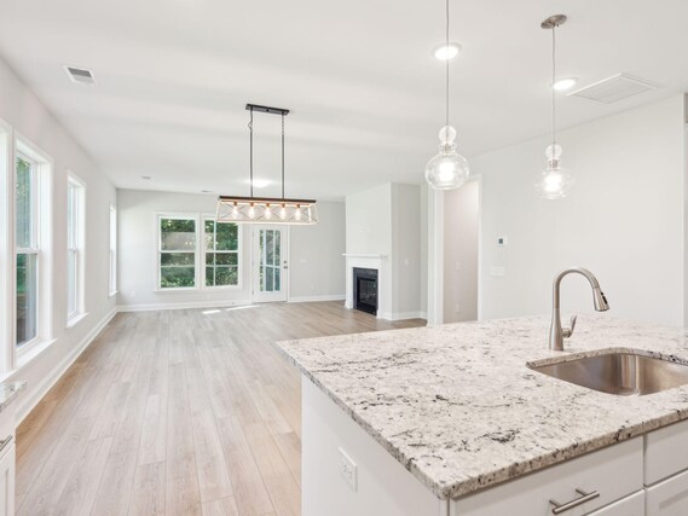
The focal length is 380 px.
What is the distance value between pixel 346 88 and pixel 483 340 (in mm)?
2242

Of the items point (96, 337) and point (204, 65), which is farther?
point (96, 337)

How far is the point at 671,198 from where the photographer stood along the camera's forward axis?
3351 mm

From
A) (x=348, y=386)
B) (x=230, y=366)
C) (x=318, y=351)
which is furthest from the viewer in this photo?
(x=230, y=366)

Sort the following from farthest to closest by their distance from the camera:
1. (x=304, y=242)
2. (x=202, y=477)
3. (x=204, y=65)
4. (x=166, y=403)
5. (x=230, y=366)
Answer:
(x=304, y=242) > (x=230, y=366) > (x=166, y=403) > (x=204, y=65) > (x=202, y=477)

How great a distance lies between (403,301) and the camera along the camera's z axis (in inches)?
289

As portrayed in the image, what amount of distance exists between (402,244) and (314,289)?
3.31m

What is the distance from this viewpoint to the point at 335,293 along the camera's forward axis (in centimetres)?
1006

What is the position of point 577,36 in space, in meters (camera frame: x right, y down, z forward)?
(1.43, -1.36, 2.39)

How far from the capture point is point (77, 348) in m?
4.61

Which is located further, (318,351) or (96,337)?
(96,337)

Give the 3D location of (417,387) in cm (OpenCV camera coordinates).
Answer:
(24, 42, 125)

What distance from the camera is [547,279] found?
171 inches

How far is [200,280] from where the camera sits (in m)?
8.61

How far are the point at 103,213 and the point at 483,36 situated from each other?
20.6 ft

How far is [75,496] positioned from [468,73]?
143 inches

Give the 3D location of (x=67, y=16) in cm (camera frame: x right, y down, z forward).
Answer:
(-155, -136, 207)

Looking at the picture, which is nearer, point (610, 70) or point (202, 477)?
point (202, 477)

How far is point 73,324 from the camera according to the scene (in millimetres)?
4346

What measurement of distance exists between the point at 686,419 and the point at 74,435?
3.34m

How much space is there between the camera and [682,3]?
6.88ft

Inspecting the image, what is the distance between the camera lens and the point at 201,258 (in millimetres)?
8592

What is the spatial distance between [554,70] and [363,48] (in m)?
1.44
